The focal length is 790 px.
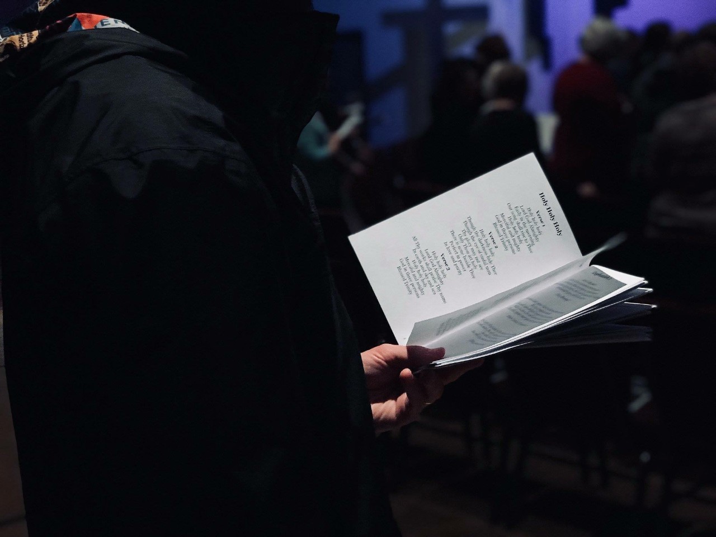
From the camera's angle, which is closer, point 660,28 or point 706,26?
point 706,26

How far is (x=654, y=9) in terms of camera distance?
801 centimetres

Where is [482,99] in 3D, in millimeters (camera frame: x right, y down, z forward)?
(781, -1062, 4957)

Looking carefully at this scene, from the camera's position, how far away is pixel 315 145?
4.64m

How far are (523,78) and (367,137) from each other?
417 centimetres

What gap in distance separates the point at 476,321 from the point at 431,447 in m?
2.85

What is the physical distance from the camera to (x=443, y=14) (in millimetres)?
8398

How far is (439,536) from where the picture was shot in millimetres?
2994

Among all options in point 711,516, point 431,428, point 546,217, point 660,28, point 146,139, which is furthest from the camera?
point 660,28

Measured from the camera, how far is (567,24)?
816 cm

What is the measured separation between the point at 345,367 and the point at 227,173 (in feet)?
0.79

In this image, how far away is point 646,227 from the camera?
3787 mm

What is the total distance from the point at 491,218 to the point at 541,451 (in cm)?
271

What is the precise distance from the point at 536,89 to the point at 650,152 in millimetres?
5149

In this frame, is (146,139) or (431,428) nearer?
(146,139)

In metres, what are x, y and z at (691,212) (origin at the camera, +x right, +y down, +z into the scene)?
(1.44, -0.24, 3.41)

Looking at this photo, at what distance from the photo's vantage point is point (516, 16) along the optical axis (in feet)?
27.5

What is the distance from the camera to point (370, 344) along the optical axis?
2.74m

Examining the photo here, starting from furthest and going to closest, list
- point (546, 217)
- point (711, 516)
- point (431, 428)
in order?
point (431, 428), point (711, 516), point (546, 217)

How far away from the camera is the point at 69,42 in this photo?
699 millimetres

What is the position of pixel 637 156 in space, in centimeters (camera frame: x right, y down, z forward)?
(188, -75, 530)

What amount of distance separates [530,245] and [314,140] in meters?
3.68

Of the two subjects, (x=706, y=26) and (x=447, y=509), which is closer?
(x=447, y=509)
